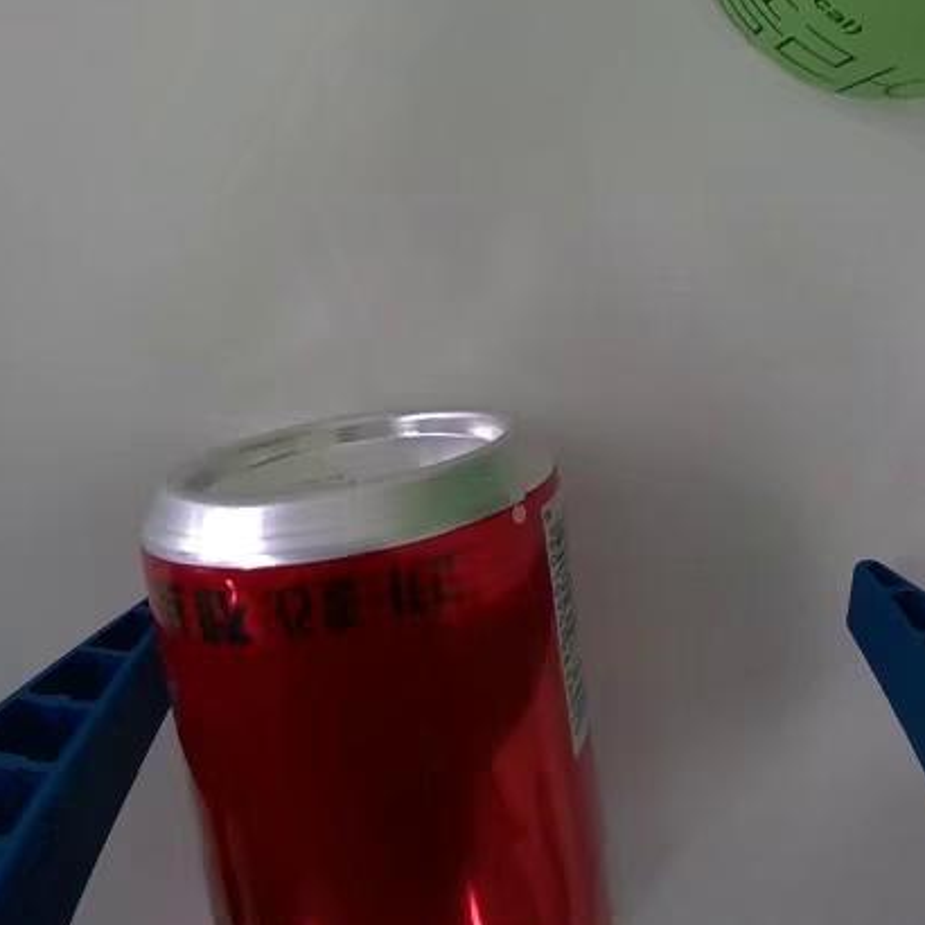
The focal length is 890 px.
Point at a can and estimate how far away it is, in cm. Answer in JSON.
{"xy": [380, 686], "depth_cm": 9.1}
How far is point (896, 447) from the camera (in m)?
0.149
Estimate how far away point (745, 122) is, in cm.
14.2
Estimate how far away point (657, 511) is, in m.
0.147
